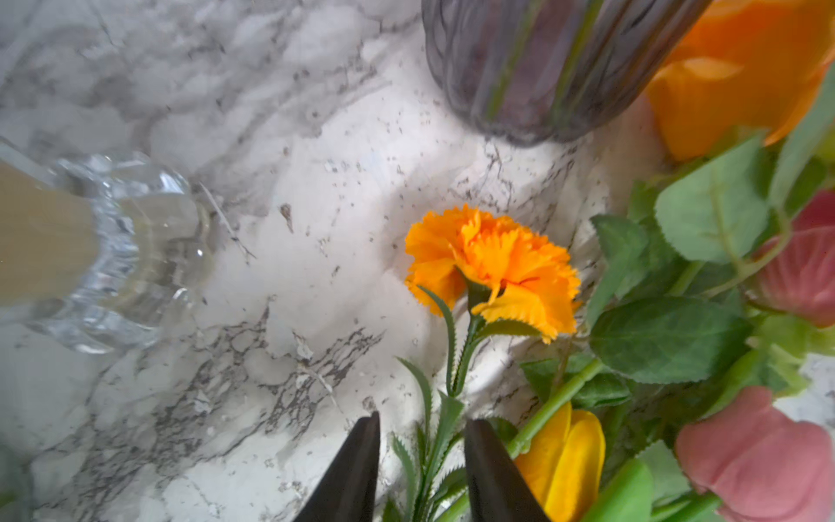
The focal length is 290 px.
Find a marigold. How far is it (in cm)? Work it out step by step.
Location: (492, 266)
Edge pixels: (406, 249), (578, 291)
Apparent span = sqrt((578 - 406)^2 + (291 - 249)^2) = 177 px
Physical span ≈ 6.8 cm
Distance from the camera = focal length * physical span / apparent span = 290 * 6.8 / 177 = 11.1 cm
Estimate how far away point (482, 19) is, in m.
0.095
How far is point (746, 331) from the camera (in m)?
0.105
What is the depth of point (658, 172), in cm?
14.7
